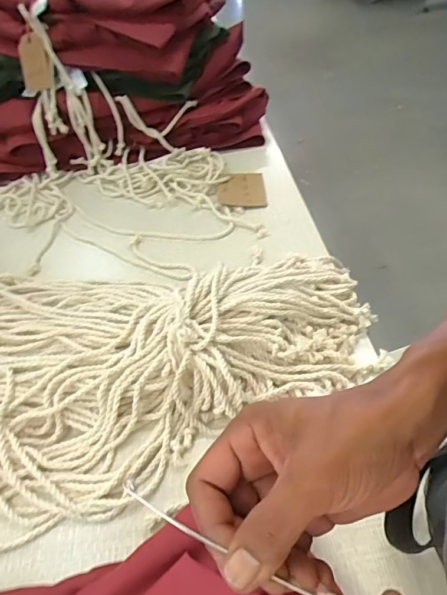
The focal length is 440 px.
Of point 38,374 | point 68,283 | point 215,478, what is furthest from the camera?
point 68,283

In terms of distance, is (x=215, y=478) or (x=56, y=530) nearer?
(x=215, y=478)

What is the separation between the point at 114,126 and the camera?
34.67 inches

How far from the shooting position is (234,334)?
0.53 meters

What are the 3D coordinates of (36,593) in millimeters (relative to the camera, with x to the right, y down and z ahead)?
(-160, 254, 377)

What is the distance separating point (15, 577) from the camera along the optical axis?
432 mm

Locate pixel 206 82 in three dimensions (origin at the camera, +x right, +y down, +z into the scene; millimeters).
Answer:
(-36, -448, 917)

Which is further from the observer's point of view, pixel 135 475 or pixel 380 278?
pixel 380 278

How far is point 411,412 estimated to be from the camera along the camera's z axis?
22.0cm

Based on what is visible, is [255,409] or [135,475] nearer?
[255,409]

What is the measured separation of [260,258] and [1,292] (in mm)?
390

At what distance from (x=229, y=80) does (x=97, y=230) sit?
436mm

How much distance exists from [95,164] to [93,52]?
20.3cm

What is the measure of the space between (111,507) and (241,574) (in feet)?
1.03

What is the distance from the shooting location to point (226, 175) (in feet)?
2.83

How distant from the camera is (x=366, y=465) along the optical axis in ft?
0.65

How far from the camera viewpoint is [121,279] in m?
0.70

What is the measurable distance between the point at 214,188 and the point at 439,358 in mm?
653

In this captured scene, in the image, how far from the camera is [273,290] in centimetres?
56.8

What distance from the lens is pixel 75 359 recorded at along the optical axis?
1.796 feet

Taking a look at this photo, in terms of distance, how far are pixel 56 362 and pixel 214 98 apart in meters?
0.64

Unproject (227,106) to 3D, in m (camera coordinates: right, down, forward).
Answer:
(0.009, -0.398, 0.918)

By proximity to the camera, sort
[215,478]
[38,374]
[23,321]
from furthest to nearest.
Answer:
[23,321] → [38,374] → [215,478]
